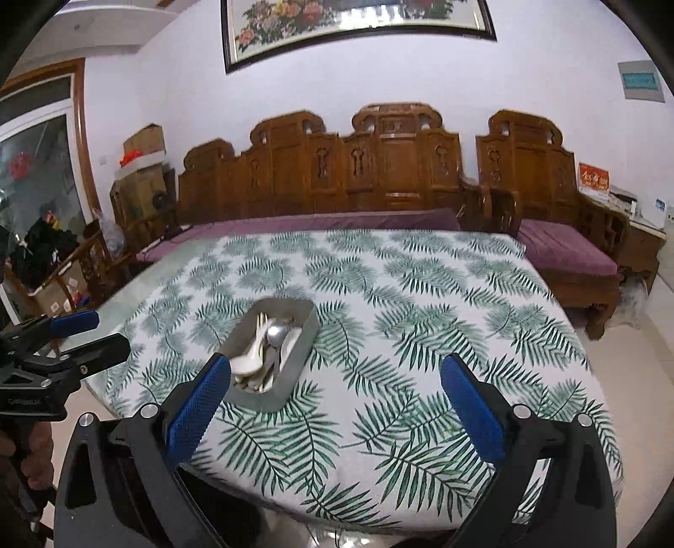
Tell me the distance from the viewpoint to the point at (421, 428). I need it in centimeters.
about 27.8 cm
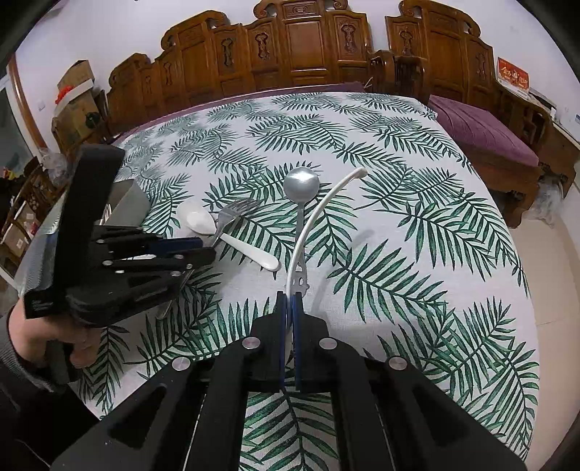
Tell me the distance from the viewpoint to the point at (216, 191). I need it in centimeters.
about 29.5 cm
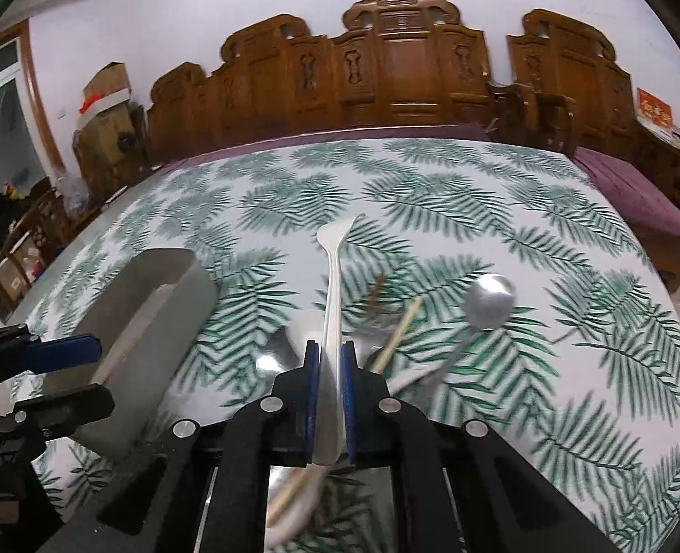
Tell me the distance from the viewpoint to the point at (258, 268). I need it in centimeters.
about 29.2 cm
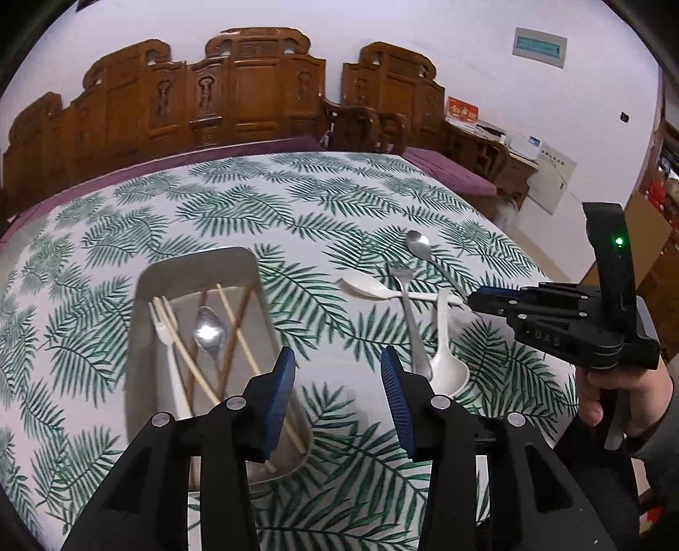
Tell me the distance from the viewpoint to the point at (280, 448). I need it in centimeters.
about 16.9 cm
